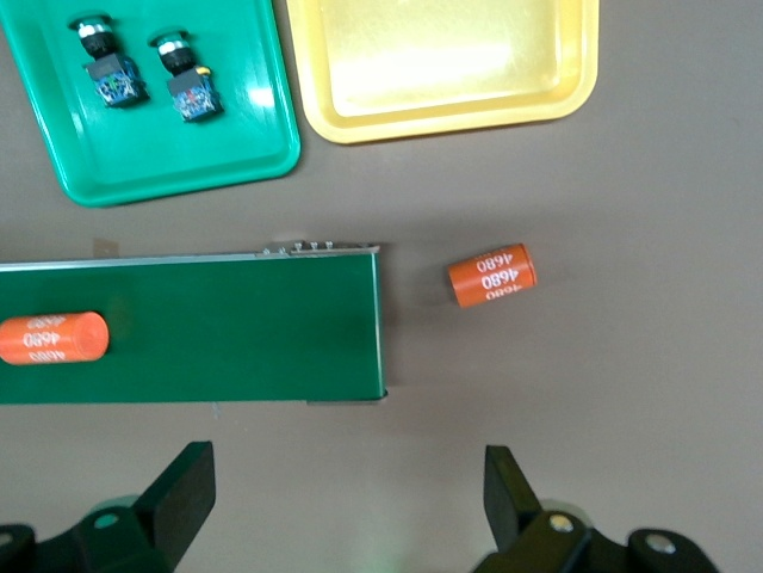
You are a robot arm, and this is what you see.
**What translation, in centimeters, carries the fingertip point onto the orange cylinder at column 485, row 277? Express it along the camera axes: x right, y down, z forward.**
(11.0, -7.0, 28.7)

